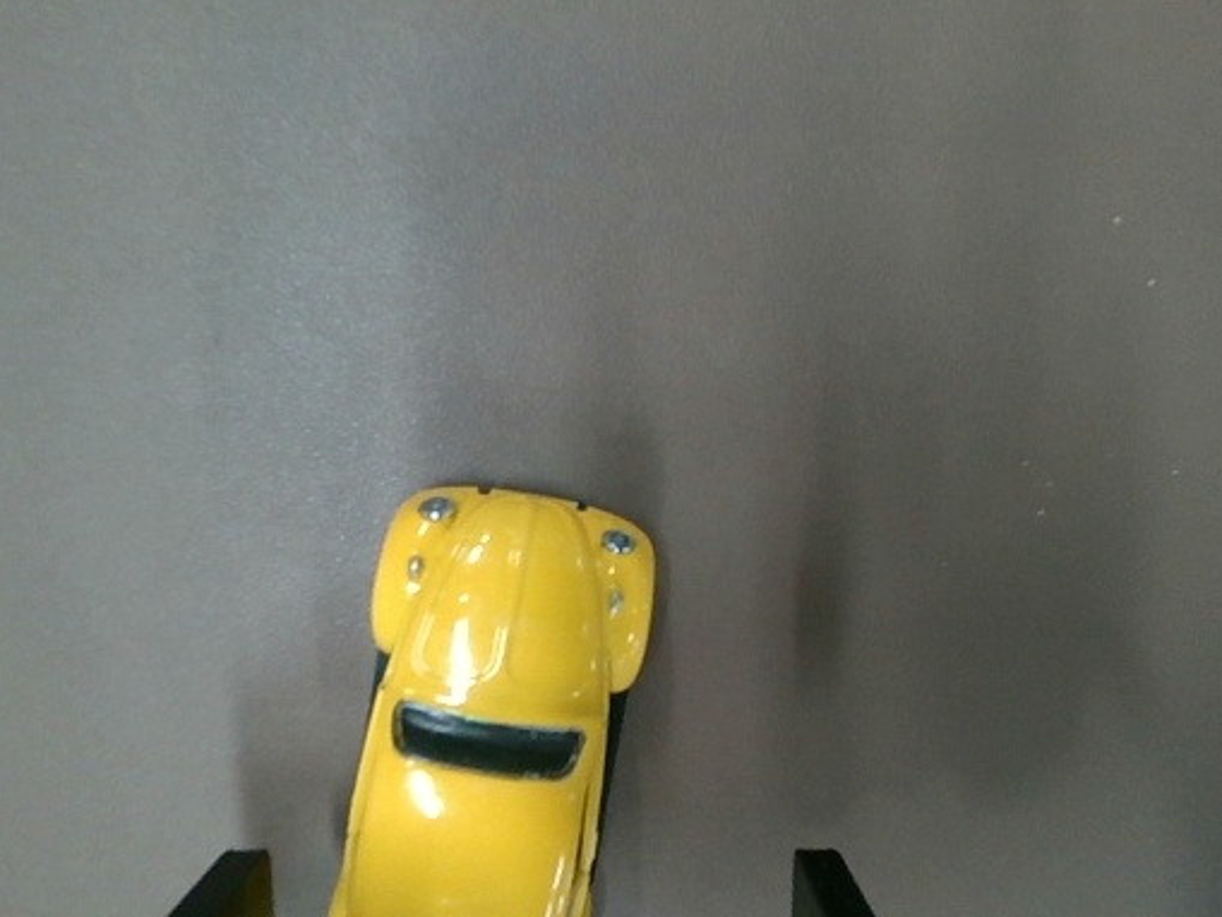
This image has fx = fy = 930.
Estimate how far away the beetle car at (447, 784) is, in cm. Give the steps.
Real span ≈ 3.9 cm
Edges: (359, 772), (602, 805)
Span in pixels = sqrt((602 - 359)^2 + (805 - 772)^2) = 245 px
Depth = focal length * real span / span in pixels = 930 * 3.9 / 245 = 14.8 cm
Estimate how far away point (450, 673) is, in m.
0.143
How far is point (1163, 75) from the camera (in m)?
0.166
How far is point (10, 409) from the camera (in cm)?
16.5
